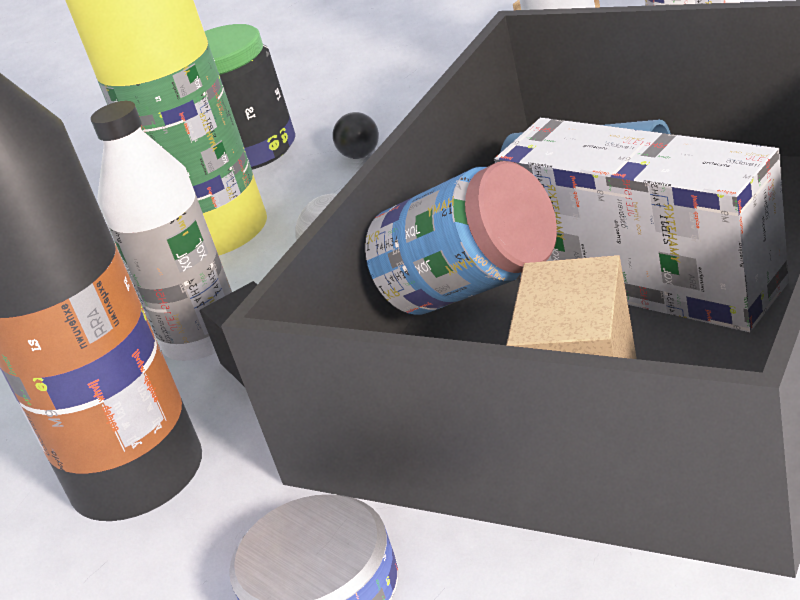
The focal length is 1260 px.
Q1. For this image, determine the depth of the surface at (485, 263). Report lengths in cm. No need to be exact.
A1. 73 centimeters

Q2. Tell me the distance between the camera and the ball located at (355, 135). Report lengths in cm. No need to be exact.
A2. 105 centimeters

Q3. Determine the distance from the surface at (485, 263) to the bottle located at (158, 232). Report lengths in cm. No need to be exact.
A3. 23 centimeters

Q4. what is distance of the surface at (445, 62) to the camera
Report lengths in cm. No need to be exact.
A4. 120 centimeters

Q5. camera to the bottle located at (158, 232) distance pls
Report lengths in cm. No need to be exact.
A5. 83 centimeters

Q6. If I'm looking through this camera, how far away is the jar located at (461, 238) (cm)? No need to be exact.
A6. 72 centimeters

